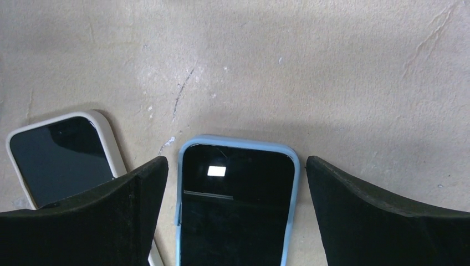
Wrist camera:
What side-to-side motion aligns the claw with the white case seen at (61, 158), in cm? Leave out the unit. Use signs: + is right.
-11.8
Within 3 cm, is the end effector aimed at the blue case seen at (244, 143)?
yes
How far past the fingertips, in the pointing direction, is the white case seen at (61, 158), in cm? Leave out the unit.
0.7
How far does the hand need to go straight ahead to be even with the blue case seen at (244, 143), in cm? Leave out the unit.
0.6
